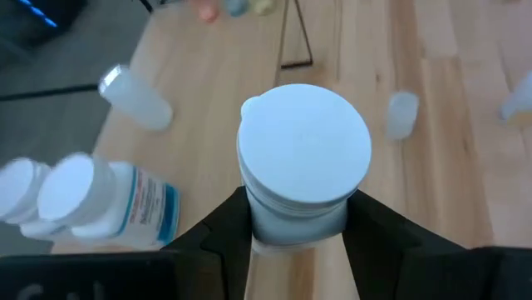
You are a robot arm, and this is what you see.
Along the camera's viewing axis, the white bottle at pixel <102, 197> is 150mm out.
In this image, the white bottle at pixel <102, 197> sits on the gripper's left.
